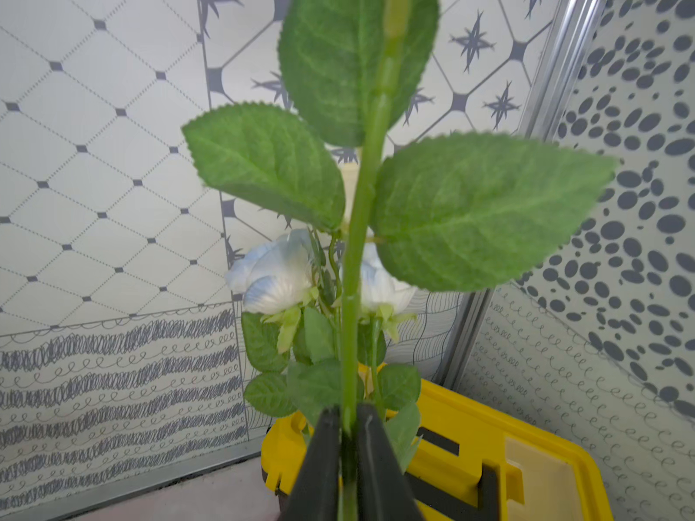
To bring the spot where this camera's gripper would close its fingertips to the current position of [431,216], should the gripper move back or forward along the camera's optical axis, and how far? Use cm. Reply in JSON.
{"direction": "back", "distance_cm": 2.6}

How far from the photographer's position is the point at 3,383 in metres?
0.308

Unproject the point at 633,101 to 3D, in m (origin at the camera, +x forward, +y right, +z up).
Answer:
(0.304, 0.299, 0.155)

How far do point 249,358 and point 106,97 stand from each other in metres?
0.229

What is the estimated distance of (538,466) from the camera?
32.0 cm

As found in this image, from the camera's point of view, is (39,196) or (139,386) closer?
(39,196)

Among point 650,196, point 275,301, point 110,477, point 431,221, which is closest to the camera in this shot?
point 431,221

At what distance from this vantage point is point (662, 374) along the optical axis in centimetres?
30.6

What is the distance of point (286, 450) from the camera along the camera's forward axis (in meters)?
0.312

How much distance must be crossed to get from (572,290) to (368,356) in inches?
12.36

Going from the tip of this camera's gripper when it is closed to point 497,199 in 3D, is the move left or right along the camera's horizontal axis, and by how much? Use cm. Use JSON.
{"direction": "right", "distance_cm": 3.3}

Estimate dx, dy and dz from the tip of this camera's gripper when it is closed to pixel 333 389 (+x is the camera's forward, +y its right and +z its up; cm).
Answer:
(10.0, -0.9, -3.1)

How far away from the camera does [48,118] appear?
22.6 centimetres

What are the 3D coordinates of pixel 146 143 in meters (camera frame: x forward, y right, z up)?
(0.256, -0.179, 0.097)

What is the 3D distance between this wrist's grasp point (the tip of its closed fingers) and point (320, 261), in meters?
0.141

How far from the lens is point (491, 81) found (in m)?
0.351

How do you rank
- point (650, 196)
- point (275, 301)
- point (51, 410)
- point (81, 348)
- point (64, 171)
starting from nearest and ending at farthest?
point (275, 301) < point (64, 171) < point (650, 196) < point (81, 348) < point (51, 410)

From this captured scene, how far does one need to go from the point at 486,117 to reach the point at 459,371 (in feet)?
1.452

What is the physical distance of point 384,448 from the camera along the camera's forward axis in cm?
7.5

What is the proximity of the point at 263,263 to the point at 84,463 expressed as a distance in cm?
43.4

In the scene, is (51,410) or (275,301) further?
(51,410)

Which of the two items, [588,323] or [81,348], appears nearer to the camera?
[81,348]

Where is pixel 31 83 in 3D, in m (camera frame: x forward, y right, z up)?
(0.213, -0.237, 0.124)

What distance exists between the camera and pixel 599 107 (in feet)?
1.097

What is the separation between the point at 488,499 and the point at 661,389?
8.29 inches

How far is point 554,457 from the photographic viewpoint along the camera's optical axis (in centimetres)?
32.9

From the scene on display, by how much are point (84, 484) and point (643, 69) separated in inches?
32.73
